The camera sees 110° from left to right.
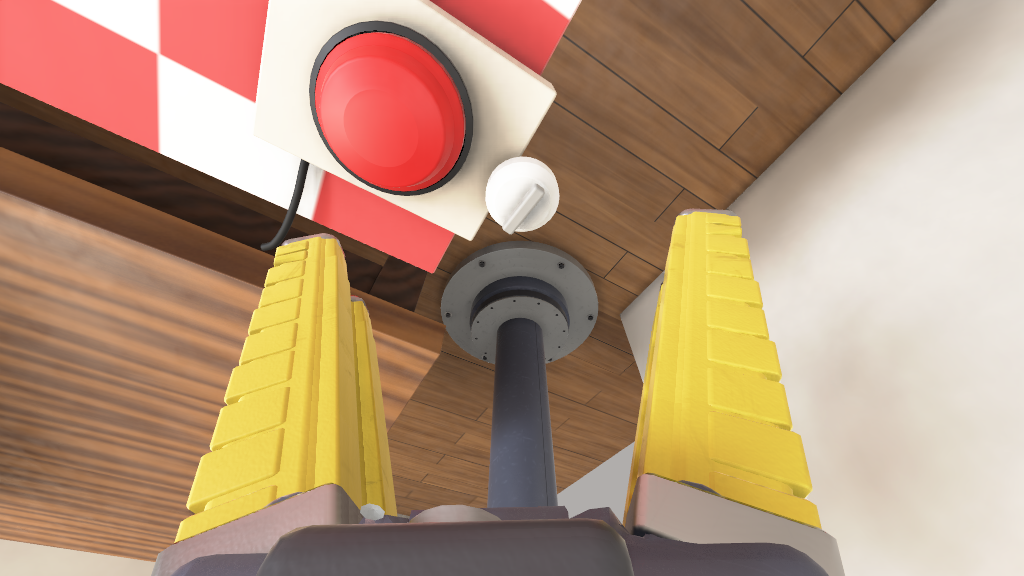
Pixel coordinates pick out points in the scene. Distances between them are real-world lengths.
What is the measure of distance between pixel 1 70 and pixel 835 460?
104.9 centimetres

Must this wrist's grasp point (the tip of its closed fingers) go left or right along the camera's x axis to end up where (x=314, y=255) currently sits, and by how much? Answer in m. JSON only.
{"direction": "left", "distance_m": 0.065}

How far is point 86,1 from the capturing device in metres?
0.222

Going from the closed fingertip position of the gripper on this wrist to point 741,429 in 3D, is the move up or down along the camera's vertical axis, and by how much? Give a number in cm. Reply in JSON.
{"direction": "down", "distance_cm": 3.2}

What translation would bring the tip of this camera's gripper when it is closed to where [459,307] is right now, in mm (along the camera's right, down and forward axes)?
(-176, 74, 1081)

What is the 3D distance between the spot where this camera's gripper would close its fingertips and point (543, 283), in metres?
1.003

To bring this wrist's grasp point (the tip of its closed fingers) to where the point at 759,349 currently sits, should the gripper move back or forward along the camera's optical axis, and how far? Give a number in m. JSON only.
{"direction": "back", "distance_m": 0.072}

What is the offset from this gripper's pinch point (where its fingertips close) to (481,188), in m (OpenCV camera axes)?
(-0.020, -0.063, 0.110)

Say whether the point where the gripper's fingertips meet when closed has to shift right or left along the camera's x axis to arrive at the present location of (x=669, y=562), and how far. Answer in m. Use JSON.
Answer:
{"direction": "right", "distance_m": 0.022}

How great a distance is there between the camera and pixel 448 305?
4.009ft

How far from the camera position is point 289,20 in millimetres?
199

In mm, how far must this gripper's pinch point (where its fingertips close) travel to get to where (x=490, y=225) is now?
963

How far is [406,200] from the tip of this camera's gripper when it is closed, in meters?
0.148

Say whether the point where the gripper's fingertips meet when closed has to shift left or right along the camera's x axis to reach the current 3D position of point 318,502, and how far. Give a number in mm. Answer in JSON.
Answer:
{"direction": "left", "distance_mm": 28}

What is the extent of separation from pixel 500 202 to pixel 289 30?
150 mm

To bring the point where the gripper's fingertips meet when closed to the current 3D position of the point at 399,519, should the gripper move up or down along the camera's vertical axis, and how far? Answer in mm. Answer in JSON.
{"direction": "down", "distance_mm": 45}

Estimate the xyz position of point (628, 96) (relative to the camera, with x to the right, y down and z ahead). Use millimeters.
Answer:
(283, -465, 878)

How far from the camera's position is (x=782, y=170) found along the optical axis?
3.064ft

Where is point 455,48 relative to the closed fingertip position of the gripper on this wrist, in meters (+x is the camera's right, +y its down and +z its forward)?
(-0.030, -0.129, 0.060)

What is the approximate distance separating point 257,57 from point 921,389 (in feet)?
2.955
